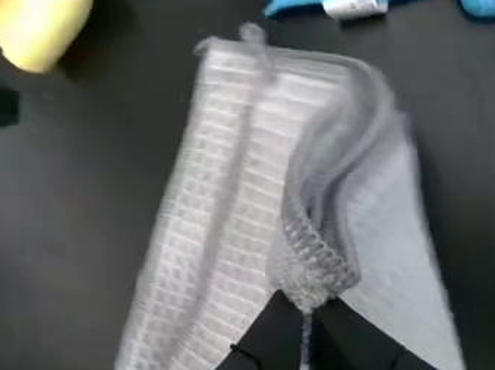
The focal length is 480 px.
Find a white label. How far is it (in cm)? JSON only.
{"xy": [356, 5], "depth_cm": 20.1}
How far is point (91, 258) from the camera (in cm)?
27.5
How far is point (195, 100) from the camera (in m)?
0.24
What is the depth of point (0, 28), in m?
0.27
